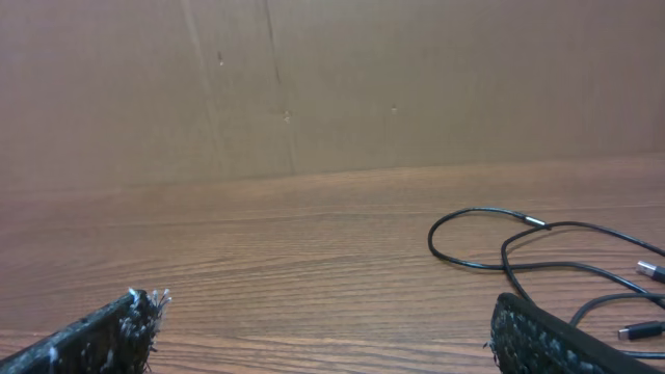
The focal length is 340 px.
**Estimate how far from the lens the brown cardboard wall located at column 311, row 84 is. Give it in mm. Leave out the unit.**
586

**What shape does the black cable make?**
It curves around in loose, overlapping loops.

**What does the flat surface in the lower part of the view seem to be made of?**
It seems to be made of wood, or something with a wood-grain finish.

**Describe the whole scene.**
A brown surface with a wood-grain look stretches back to a plain tan panel. A thin black cable with metal-tipped connectors lies on the right side, and the rest of the surface is mostly empty. Two dark gripper fingertips with frayed-looking ends poke in from the bottom left and bottom right.

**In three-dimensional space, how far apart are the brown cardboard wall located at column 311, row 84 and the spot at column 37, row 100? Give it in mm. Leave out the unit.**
551

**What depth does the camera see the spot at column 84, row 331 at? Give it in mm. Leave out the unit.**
70

